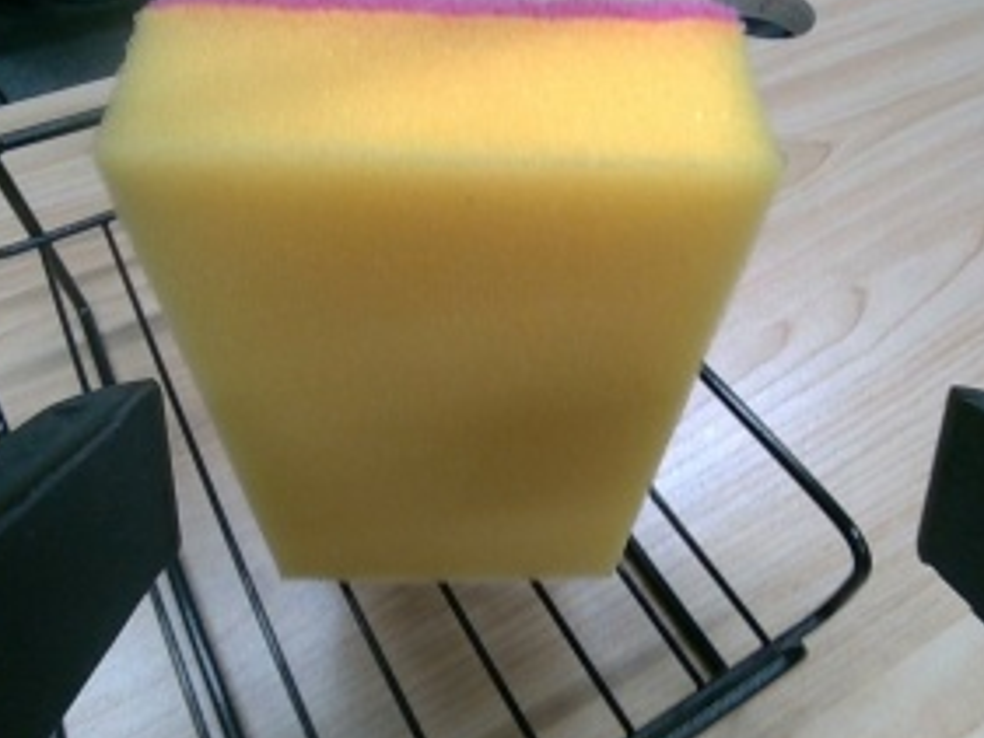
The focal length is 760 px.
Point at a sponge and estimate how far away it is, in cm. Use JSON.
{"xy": [435, 274], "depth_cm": 8.6}
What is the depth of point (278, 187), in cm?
7.7
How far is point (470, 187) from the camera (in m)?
0.077
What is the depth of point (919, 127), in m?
0.305
